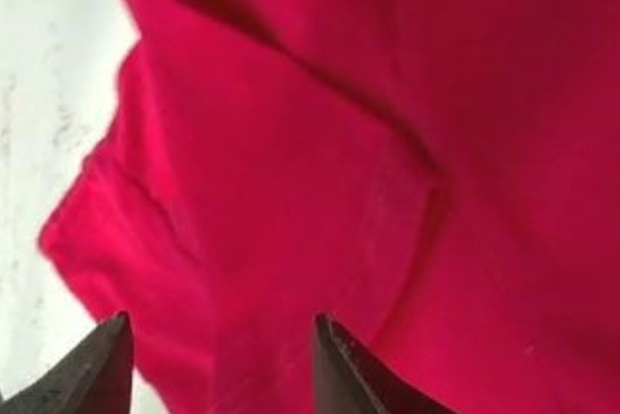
**Question:** The cloth at pixel <483, 89>, left or right of the fingertips, and how much? Tell me briefly.
**Answer:** Roughly 59 mm right.

**Question:** Tell me whether the jaws would still fall short of the cloth at pixel <483, 89> once pushed 90 mm along their axis. Reply YES or NO.
**Answer:** NO.

